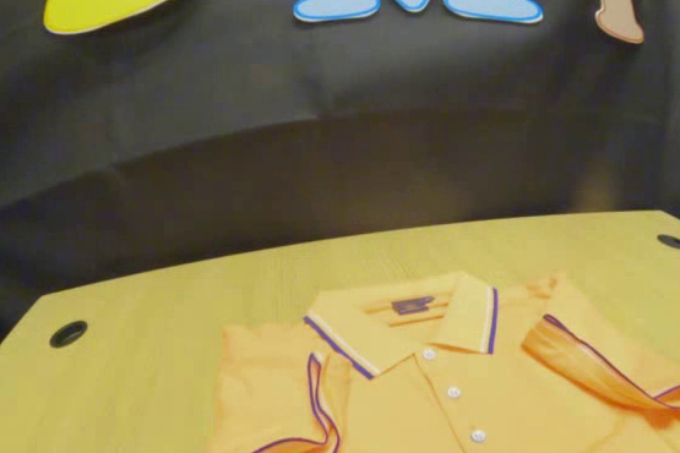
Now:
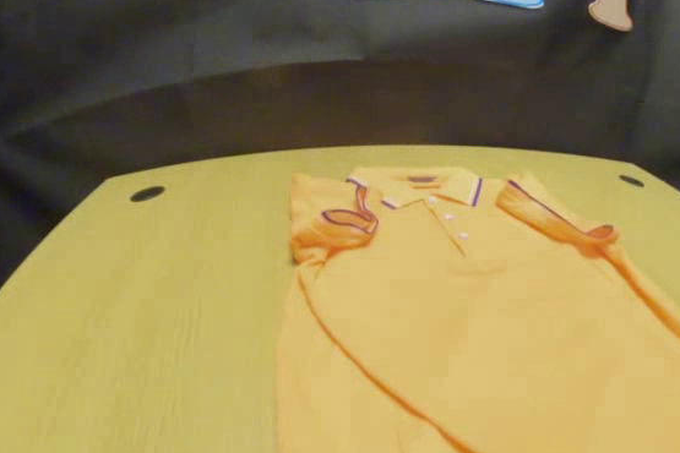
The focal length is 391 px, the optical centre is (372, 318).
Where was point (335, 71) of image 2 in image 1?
[285, 137]
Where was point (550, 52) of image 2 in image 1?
[558, 78]
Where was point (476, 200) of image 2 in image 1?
[492, 339]
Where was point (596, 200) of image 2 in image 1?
[639, 289]
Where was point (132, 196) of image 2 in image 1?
[53, 337]
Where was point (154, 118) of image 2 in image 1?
[83, 215]
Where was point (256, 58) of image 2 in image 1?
[185, 129]
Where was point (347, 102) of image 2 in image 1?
[307, 177]
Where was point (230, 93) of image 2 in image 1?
[161, 179]
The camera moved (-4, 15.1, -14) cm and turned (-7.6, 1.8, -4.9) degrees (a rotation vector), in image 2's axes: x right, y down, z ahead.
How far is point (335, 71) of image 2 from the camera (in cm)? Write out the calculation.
Same point in image 1: (285, 137)
Lens distortion: too large to triangulate
Depth by eye ≈ 57.2 cm
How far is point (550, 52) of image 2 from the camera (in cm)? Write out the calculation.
Same point in image 1: (558, 78)
Lens distortion: too large to triangulate
Depth by eye ≈ 54.0 cm
